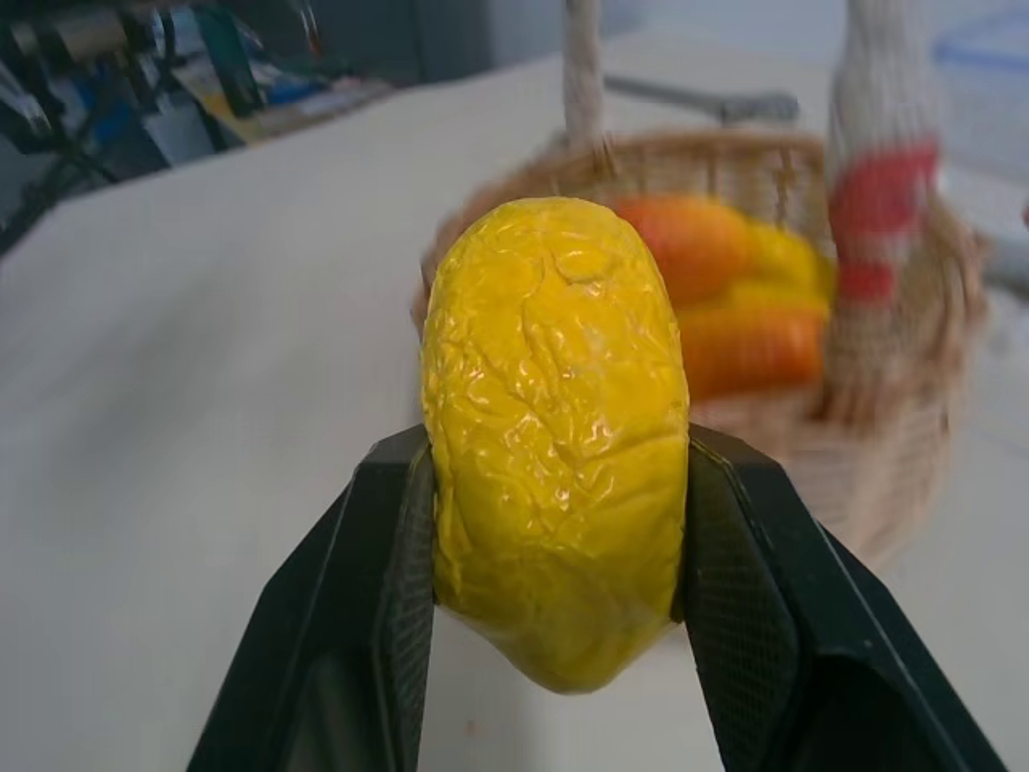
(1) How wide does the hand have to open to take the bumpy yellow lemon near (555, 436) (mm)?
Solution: 33 millimeters
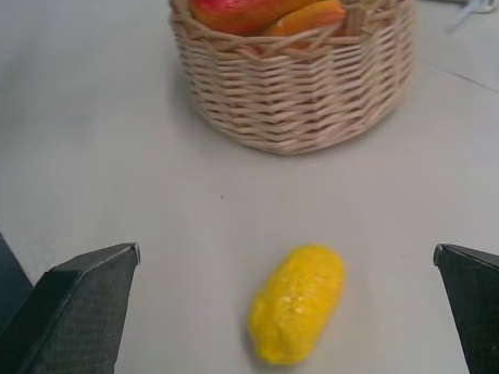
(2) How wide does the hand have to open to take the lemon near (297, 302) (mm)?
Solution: 41 millimeters
